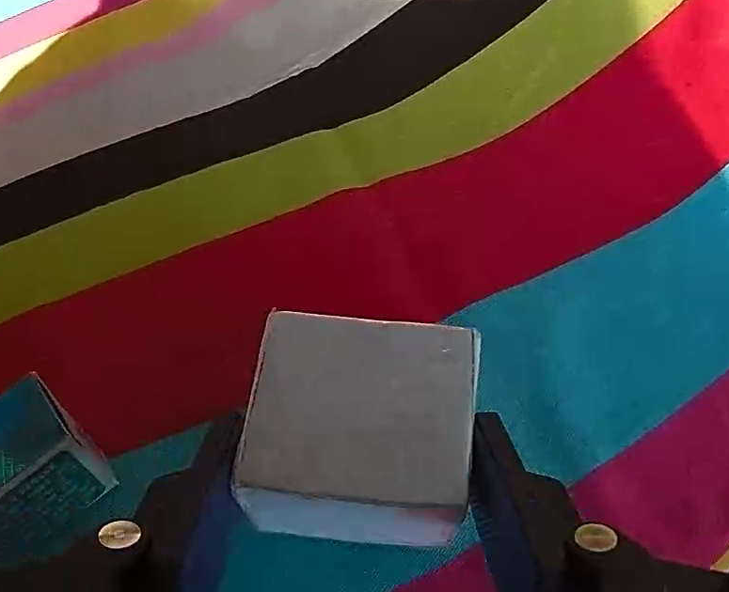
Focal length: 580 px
Q1. Point to the grey-white box. Answer 'missing' if you can't see it.
A1. <360, 422>

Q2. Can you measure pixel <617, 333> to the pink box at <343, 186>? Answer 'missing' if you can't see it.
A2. missing

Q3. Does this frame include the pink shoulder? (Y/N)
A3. N

